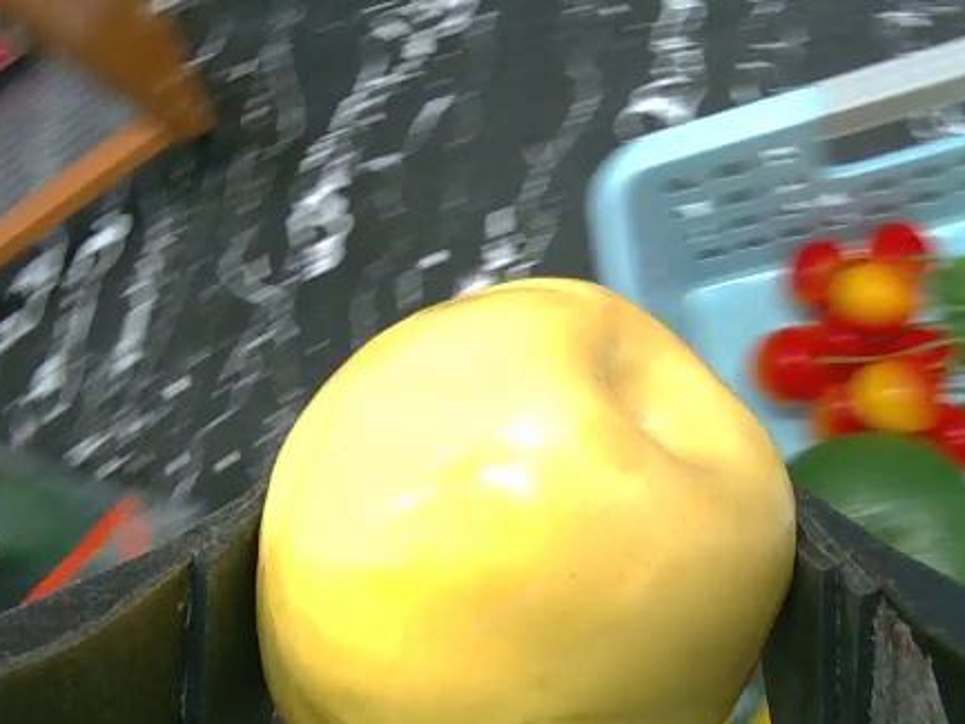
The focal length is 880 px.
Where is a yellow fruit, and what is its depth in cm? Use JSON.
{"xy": [527, 526], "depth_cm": 9.4}
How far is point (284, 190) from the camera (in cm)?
40.8
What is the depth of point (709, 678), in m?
0.10
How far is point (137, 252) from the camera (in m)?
0.43
